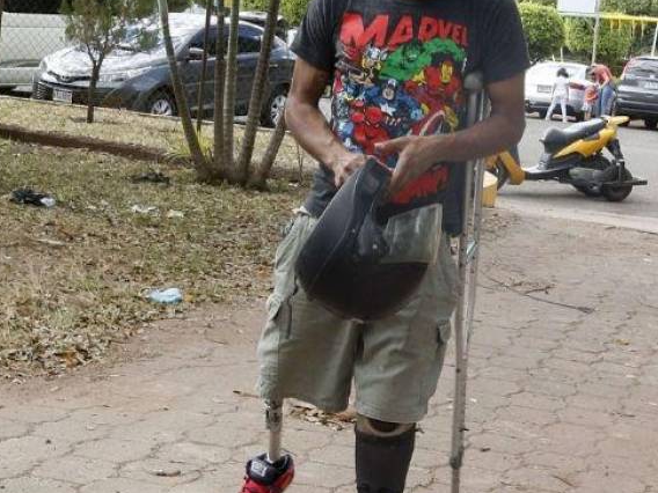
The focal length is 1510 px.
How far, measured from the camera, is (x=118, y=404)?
5.91 m

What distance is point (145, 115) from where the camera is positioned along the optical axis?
19.3 m

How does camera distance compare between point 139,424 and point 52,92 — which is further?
point 52,92

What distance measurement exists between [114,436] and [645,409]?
2.41 m

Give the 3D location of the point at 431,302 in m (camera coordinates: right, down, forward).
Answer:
(0.27, 0.15, 3.91)

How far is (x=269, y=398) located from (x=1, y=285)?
376cm

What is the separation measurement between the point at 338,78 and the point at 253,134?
332 inches

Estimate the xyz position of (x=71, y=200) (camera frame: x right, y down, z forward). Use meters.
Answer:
(-1.84, -0.33, 10.85)

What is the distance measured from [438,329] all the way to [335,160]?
0.51 meters

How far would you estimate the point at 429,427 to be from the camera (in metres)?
5.91

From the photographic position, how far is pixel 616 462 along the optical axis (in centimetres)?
562

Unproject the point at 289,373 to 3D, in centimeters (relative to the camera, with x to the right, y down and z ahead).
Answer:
(-11, 34, 404)

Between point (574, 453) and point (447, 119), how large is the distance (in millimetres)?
2159

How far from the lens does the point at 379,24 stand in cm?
392

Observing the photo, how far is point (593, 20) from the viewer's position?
45.1m

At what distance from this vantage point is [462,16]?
3.94 m

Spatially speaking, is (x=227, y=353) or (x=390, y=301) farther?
(x=227, y=353)

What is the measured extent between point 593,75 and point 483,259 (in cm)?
1973

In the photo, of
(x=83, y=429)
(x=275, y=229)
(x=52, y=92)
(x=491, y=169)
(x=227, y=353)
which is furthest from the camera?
(x=52, y=92)

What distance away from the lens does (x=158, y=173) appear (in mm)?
12969

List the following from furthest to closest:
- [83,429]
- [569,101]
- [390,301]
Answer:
[569,101], [83,429], [390,301]

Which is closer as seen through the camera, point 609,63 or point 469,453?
point 469,453

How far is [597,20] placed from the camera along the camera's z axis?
4038 cm
